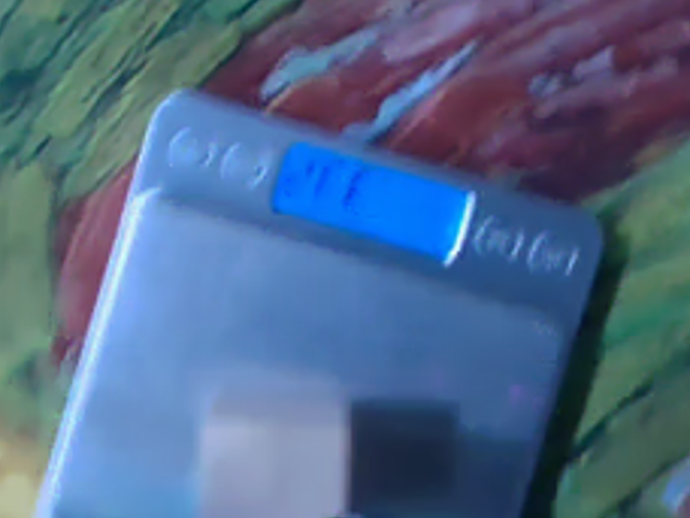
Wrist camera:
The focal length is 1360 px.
The scale @ [180, 289] and the surface at [273, 374] are 1.1 inches apart.
The range from the camera to the block @ [264, 464] is 11.2 inches.
Relative to the camera, the scale @ [180, 289] sits at a depth of 12.1 inches.
